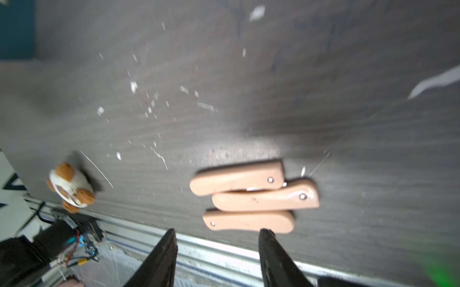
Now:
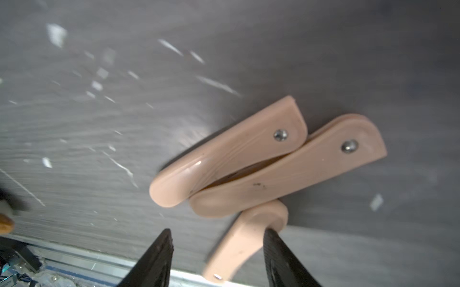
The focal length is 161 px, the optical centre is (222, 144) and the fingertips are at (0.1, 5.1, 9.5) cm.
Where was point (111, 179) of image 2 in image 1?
[153, 165]
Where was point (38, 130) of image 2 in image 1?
[116, 136]
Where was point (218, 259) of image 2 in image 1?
[218, 218]
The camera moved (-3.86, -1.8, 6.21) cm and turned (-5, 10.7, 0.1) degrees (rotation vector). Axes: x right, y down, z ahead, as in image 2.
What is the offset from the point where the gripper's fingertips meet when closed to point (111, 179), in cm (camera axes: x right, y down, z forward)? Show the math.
Match in image 1: (153, 165)
Lens distortion: small
Without the rotation = (153, 165) rotated by (5, -10.7, -0.1) degrees = (115, 152)
Disparity in y = 152 − 179 = -27 px
Pixels from centre = 152 − 144 = 8 px
Depth = (focal length × move down − pixels from centre × move ahead) ÷ disparity = (161 × (-1.8) − 8 × 6.21) ÷ (-27) = (-289.8 − 49.68) ÷ (-27) = -339.48 ÷ (-27) = 12.6 cm
Right of the camera ≈ -8.8 cm
Down from the camera ≈ 2.5 cm
From the fingertips = (right, down, depth) − fingertips = (-8.8, 2.5, 12.6) − (0.1, 5.1, 9.5) = (-8.9, -2.6, 3.1) cm
Would the fingertips close on that exact spot? no
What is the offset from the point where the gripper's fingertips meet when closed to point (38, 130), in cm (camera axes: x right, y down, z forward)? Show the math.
Match in image 1: (116, 136)
Lens distortion: small
Without the rotation = (116, 136) rotated by (5, -10.7, -0.1) degrees = (65, 120)
Disparity in x = 65 − 38 = 27 px
Pixels from centre = 65 − 222 = -157 px
Depth = (focal length × move right − pixels from centre × move ahead) ÷ disparity = (161 × (-3.86) − (-157) × 6.21) ÷ 27 = (-621.46 − (-974.97)) ÷ 27 = 353.51 ÷ 27 = 13.1 cm
Right of the camera = (x − centre x) × depth ÷ focal length = (38 − 222) × 13.1 ÷ 161 = -15.0 cm
Down from the camera = (y − centre y) × depth ÷ focal length = (130 − 144) × 13.1 ÷ 161 = -1.1 cm
From the fingertips = (right, down, depth) − fingertips = (-15.0, -1.1, 13.1) − (0.1, 5.1, 9.5) = (-15.1, -6.2, 3.6) cm
Would the fingertips close on that exact spot? no
